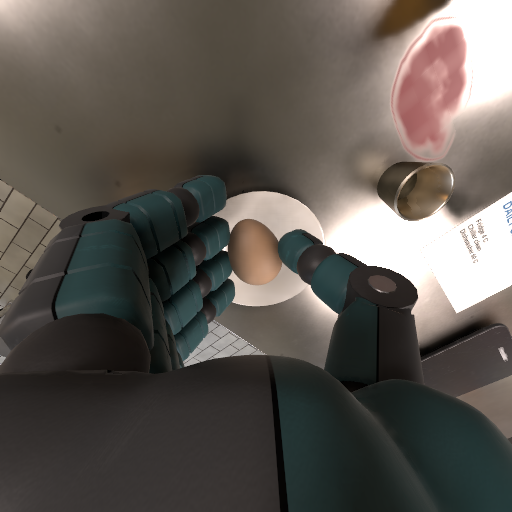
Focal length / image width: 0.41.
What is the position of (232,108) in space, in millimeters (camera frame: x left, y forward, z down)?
(19, 183, -120)

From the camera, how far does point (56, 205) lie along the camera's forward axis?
0.705 ft

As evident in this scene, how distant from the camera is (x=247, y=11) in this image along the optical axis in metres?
0.155

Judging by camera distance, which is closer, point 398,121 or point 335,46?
point 335,46

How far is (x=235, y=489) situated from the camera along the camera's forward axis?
2.1 centimetres

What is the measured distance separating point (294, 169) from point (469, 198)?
0.626 ft

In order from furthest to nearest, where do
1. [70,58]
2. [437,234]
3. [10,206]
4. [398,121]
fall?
[10,206]
[437,234]
[398,121]
[70,58]

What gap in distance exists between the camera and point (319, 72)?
0.573 ft

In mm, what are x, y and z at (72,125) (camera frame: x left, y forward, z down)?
(149, 183, -106)

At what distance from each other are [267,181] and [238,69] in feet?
0.284

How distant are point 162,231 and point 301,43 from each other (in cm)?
17.4

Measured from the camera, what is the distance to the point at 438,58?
17.4cm

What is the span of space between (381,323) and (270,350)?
0.284 meters

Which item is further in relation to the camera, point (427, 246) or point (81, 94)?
point (427, 246)

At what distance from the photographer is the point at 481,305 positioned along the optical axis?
32.4cm

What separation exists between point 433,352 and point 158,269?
16.89 inches

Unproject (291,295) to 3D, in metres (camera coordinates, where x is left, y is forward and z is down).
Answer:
(-0.043, 0.271, 0.047)

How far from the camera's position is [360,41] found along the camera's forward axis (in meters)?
0.167

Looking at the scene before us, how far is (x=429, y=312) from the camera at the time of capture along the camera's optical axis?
0.325m

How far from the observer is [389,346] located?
83mm

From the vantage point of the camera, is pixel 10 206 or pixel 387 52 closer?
pixel 387 52

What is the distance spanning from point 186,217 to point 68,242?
0.190ft

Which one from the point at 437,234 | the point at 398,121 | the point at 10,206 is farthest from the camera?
the point at 10,206
